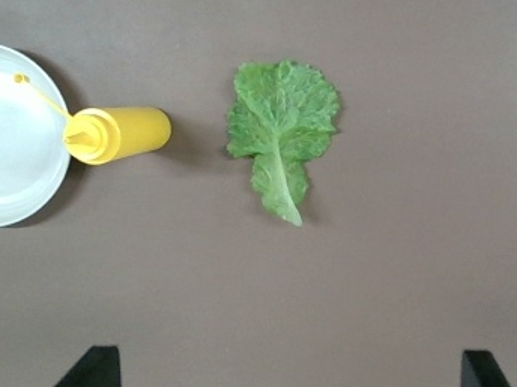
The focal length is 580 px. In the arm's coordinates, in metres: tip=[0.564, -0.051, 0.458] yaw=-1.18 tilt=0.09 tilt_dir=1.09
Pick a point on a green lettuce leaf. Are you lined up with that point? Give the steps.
Green lettuce leaf: at (281, 116)
Spot straight below the gripper: (346, 189)
Error right in the image ≈ -0.065 m
Error up in the image ≈ 0.078 m
Image right, in the arm's axes = (cos(yaw), sin(yaw)) = (cos(-1.18), sin(-1.18)) = (0.381, -0.925)
Image up, in the arm's axes = (-sin(yaw), cos(yaw)) = (0.925, 0.381)
Move = error right · image right + error up · image up = -0.065 · (0.381, -0.925) + 0.078 · (0.925, 0.381) = (0.047, 0.090) m
Goal = tip + move = (0.564, -0.051) + (0.047, 0.090) = (0.611, 0.039) m
Distance to move = √(0.047² + 0.090²) = 0.102 m
Lined up (within 0.02 m)? 0.102 ≥ 0.02, so no
